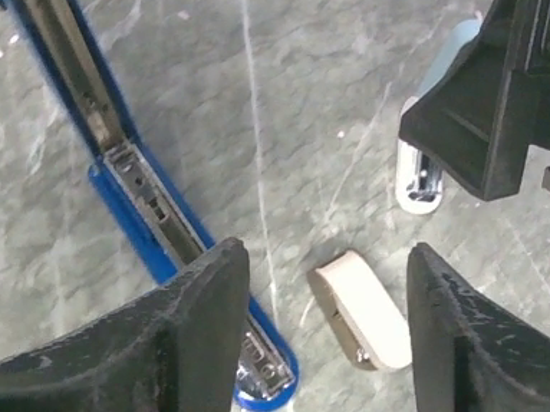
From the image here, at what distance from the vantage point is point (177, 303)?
104 millimetres

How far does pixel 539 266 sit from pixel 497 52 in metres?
0.19

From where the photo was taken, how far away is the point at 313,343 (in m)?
0.34

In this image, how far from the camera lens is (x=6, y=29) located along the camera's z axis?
0.32 meters

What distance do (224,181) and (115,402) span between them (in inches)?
10.60

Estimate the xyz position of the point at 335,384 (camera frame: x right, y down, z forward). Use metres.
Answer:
(0.033, 0.096, 0.337)

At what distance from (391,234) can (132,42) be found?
0.18 metres

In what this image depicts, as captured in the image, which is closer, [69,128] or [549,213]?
[69,128]

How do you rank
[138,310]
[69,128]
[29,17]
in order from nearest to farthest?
[138,310] → [29,17] → [69,128]

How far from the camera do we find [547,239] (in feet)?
1.25

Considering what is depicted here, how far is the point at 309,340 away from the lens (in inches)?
13.26

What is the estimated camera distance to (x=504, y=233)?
37.3 cm

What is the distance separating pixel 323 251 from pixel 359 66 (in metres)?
0.11

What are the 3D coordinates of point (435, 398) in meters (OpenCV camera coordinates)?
(0.026, 0.031, 0.099)

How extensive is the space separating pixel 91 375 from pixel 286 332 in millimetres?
266

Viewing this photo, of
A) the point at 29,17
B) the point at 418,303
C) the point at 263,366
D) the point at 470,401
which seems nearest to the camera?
the point at 470,401

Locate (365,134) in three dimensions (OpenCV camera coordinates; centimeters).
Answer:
(5.4, -4.2, 35.9)

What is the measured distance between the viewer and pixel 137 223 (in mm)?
309

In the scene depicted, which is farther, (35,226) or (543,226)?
(543,226)

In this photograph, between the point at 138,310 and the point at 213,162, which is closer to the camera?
the point at 138,310

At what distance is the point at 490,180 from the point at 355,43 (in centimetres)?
16.0

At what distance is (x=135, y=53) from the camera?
13.17 inches

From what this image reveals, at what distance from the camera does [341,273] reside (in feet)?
1.03
